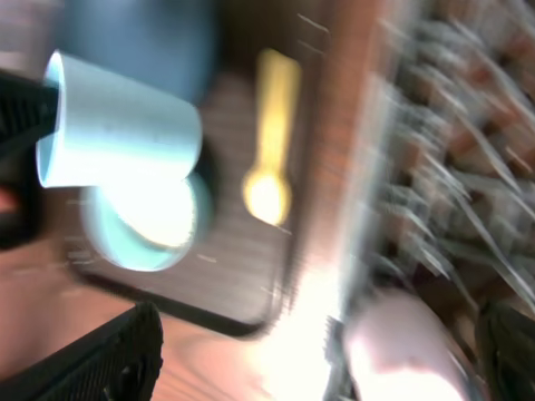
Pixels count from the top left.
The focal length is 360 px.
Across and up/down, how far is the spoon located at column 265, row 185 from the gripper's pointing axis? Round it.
5cm to the left, 6cm down

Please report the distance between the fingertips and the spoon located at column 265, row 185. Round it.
27cm

